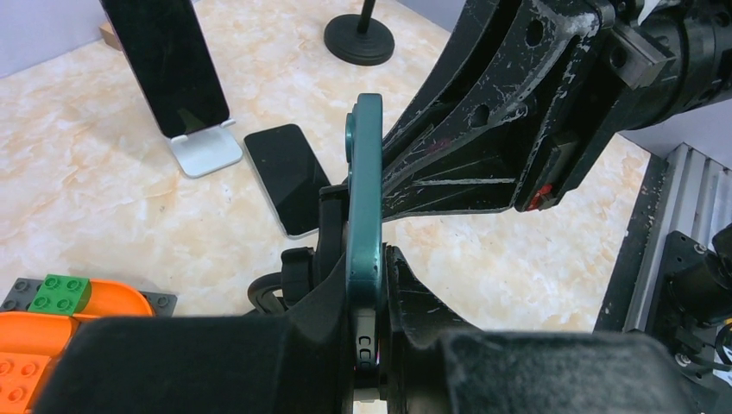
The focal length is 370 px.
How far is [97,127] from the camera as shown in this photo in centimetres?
42.0

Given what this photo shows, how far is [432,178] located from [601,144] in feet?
0.225

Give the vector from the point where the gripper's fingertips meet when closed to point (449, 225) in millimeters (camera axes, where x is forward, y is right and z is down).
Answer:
(295, 92, 3)

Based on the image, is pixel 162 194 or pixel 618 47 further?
pixel 162 194

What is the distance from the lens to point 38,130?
40.2cm

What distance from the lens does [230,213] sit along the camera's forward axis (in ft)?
1.299

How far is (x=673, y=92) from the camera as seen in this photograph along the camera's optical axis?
0.148m

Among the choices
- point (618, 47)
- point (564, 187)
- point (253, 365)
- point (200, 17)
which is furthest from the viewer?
point (200, 17)

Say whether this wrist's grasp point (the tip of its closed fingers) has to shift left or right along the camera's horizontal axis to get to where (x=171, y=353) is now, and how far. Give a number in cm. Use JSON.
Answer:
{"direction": "left", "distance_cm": 1.7}

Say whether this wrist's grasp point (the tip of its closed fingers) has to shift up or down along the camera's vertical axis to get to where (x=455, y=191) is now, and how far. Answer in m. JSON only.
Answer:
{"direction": "up", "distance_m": 0.027}

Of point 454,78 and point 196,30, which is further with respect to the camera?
point 196,30

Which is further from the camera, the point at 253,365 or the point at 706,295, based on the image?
the point at 706,295

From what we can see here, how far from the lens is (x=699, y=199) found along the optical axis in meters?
0.558

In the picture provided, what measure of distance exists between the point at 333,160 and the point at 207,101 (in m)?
0.154

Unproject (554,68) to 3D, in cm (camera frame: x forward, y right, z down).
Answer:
(12.3, 6.1, -4.6)

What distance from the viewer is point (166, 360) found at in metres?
0.031

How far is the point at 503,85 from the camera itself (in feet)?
0.424

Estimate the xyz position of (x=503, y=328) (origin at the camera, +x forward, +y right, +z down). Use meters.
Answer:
(0.034, 0.012, 0.011)

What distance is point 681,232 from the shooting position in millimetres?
502

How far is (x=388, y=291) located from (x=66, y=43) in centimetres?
57.7

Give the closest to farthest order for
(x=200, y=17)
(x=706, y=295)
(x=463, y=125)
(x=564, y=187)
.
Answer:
(x=463, y=125), (x=564, y=187), (x=706, y=295), (x=200, y=17)

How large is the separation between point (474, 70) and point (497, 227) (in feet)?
1.110

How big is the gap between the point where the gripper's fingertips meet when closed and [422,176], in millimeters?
47

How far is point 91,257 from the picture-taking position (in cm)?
34.4

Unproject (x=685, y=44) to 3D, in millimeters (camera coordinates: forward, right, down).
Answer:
(140, 119, -62)

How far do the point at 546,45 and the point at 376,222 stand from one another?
79 millimetres

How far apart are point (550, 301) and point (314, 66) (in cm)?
44.2
